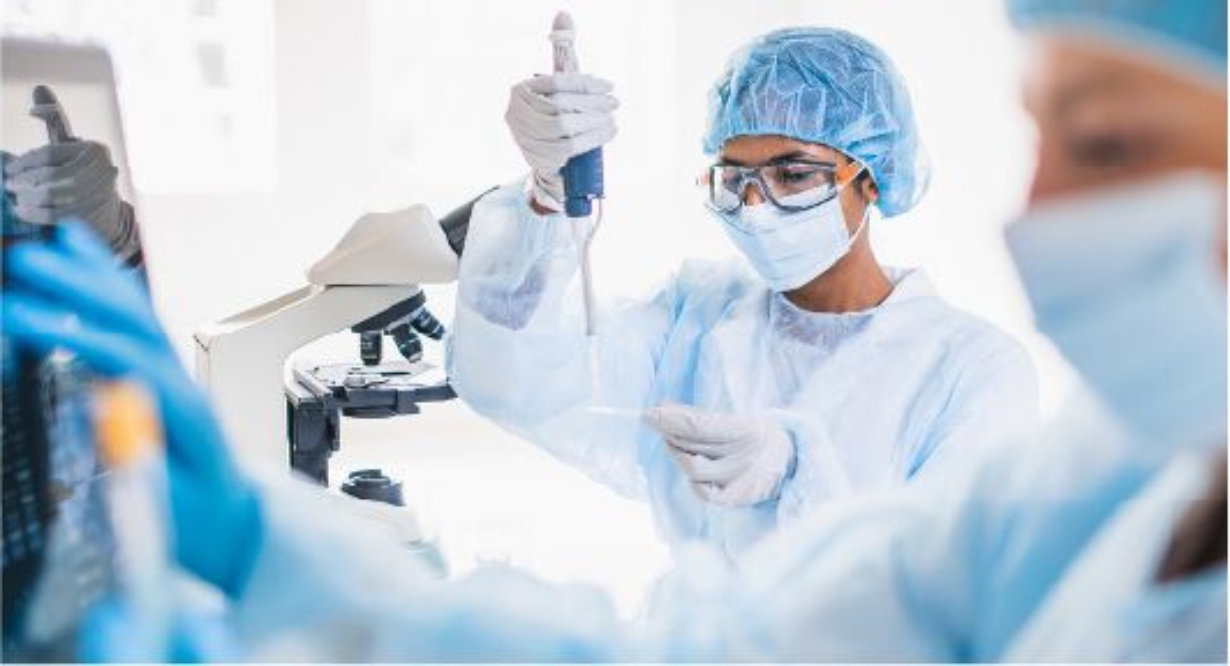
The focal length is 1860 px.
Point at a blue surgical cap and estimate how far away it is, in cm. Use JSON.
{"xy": [824, 105], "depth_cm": 181.4}
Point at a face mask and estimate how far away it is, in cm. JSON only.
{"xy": [1136, 301], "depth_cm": 104.9}
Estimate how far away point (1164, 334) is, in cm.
105.2
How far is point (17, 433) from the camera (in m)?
1.144
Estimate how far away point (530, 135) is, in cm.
173.7
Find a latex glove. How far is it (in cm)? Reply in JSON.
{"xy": [727, 452], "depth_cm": 165.4}
